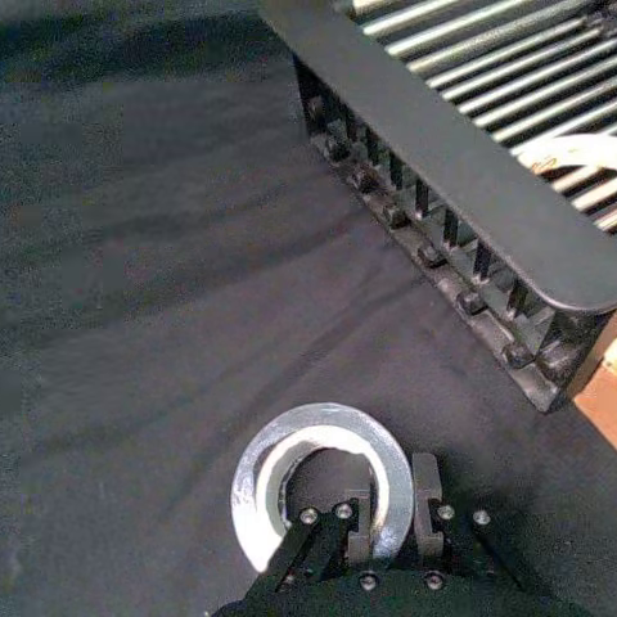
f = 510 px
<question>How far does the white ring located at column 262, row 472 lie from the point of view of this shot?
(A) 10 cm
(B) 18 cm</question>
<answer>(B) 18 cm</answer>
